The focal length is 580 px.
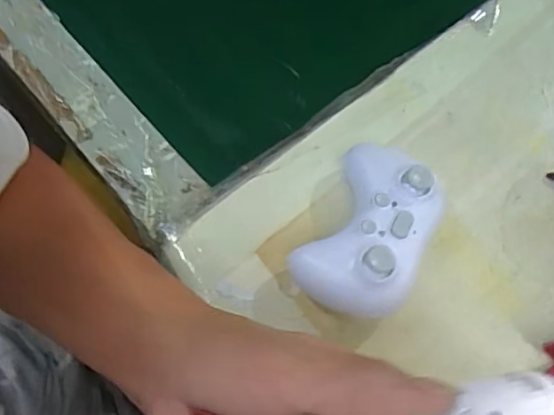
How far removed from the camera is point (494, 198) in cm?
40.4

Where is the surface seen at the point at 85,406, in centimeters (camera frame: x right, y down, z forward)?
(-16.2, 16.9, 49.2)

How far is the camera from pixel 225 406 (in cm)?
23.1

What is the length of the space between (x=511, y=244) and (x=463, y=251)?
0.04 m

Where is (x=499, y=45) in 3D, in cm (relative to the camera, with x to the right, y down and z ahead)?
(17.2, -12.5, 45.3)

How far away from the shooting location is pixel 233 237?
37.0 cm

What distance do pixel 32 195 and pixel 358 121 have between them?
22.2cm

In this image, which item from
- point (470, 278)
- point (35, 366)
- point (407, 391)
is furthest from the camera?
point (35, 366)

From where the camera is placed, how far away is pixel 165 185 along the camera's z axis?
0.40m

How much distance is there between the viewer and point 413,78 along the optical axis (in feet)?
1.43

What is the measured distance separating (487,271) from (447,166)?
7.9cm

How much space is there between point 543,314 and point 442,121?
149mm

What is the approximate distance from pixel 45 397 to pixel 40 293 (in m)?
0.18

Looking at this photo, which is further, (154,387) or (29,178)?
(29,178)

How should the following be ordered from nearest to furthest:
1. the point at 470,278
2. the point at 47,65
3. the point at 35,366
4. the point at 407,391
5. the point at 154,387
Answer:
the point at 407,391 < the point at 154,387 < the point at 470,278 < the point at 47,65 < the point at 35,366

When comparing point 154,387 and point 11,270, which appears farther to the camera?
point 11,270

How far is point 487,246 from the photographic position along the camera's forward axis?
38.9 cm

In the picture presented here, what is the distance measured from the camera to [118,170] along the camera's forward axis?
397mm

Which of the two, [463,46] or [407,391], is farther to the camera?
[463,46]

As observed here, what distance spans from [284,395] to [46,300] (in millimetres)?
179

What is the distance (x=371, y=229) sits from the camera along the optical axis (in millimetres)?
342

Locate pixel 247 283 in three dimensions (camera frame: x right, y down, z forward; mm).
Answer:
(-18, 47, 362)

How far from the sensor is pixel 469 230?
39.4cm
